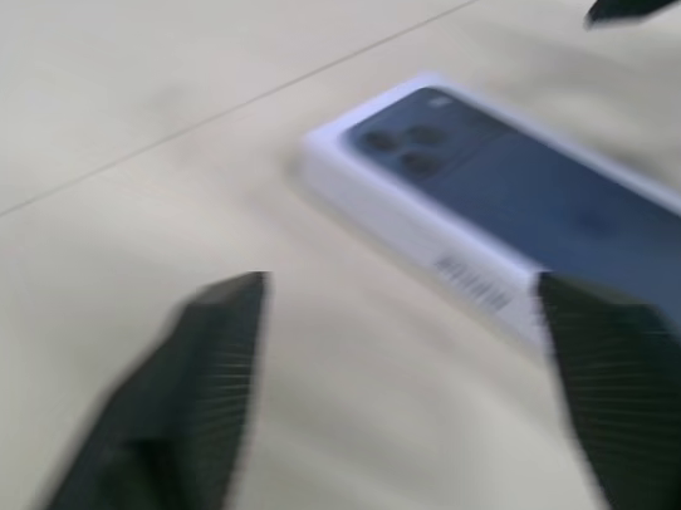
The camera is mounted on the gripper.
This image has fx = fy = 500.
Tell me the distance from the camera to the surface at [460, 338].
17.0 cm
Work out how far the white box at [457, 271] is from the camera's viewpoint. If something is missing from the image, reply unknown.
17.7 cm
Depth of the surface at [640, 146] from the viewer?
25.4 cm
